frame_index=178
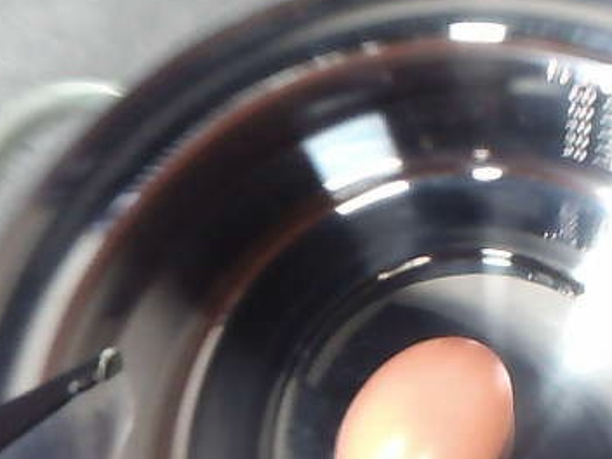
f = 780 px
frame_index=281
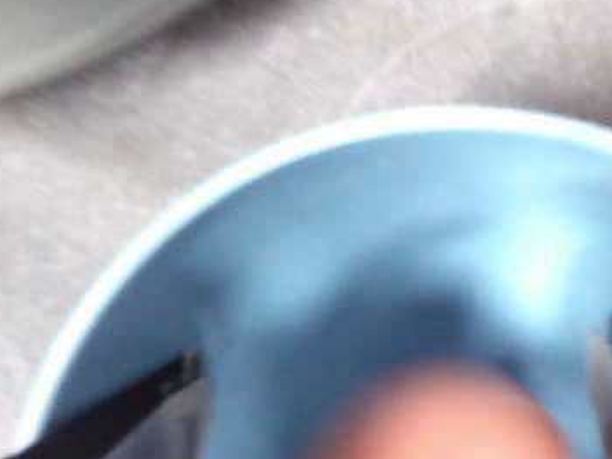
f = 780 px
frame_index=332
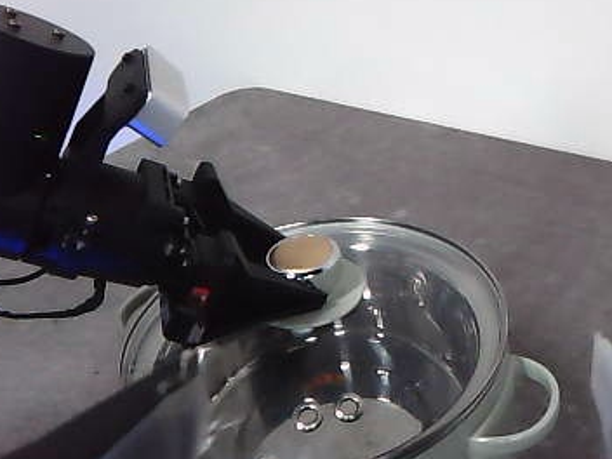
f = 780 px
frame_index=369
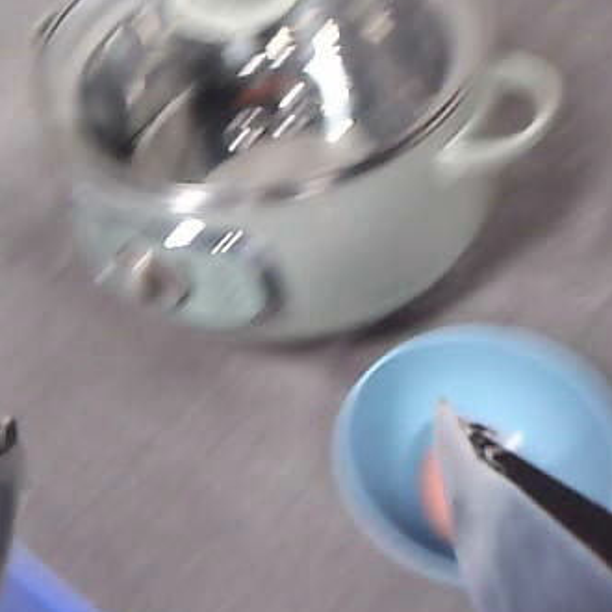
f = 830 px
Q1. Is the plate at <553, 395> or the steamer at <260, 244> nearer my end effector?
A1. steamer

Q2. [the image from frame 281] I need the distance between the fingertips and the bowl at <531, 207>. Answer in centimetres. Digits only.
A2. 3.6

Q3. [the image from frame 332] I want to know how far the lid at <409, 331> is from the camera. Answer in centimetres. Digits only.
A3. 55.5

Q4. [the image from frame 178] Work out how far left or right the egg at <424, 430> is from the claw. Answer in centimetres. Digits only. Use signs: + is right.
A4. +0.6

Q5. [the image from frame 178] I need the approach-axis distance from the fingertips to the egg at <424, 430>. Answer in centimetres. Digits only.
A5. 5.8

